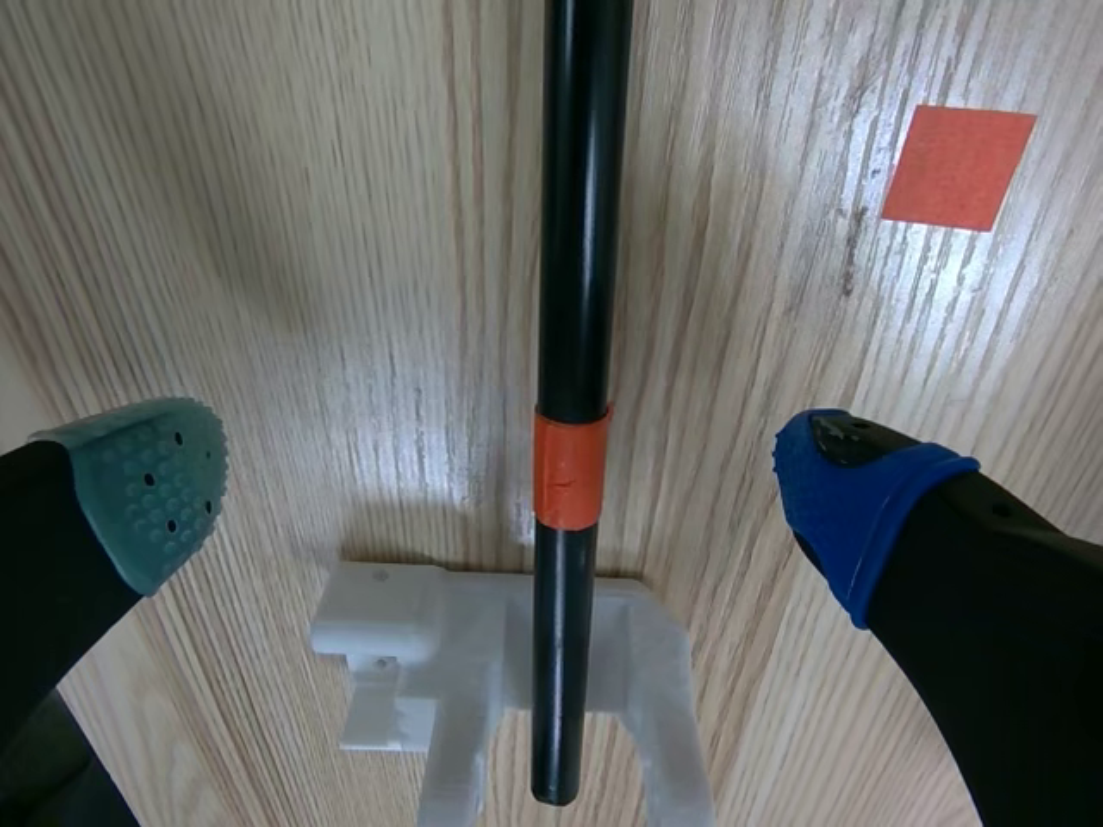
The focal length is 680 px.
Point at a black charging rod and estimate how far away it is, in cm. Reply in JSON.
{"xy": [578, 259], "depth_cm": 9.7}
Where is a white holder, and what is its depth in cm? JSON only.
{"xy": [388, 629], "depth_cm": 14.2}
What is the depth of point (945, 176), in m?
0.111
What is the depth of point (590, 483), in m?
0.113
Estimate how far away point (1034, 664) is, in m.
0.062
